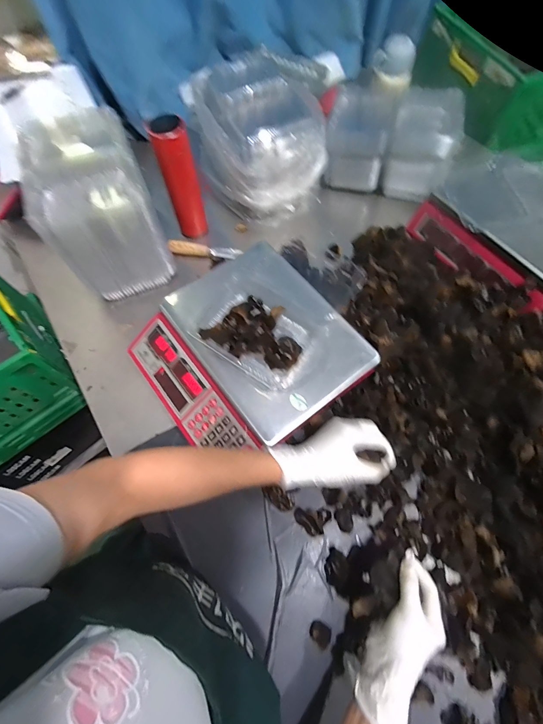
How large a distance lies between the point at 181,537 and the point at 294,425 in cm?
24.6

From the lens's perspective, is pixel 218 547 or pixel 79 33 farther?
pixel 79 33

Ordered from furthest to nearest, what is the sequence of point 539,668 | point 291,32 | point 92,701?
point 291,32 > point 539,668 > point 92,701

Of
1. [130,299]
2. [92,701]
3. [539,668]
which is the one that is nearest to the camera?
[92,701]

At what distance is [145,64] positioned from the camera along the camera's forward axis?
755 millimetres

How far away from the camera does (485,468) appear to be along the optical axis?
0.48 m

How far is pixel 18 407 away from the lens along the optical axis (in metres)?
0.65

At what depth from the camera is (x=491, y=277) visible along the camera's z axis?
60.4 cm

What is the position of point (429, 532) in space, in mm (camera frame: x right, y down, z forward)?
(235, 254, 488)

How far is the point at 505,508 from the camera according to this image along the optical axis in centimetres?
45.4

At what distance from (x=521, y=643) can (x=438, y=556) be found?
11.6 cm

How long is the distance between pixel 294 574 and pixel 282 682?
116mm

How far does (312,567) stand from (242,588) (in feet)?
0.34

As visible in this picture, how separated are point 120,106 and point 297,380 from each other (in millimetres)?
805

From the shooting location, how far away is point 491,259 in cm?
58.3

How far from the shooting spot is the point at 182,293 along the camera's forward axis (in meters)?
0.54

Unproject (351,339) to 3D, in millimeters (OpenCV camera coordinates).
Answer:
(125, -35, 511)

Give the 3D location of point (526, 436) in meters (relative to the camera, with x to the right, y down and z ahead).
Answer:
(0.359, 0.104, 0.460)

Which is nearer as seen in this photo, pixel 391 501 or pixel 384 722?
pixel 384 722

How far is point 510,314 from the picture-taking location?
572 millimetres

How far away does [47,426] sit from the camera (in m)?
0.74

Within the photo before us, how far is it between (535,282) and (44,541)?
2.410 ft

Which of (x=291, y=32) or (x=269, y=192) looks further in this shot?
(x=291, y=32)
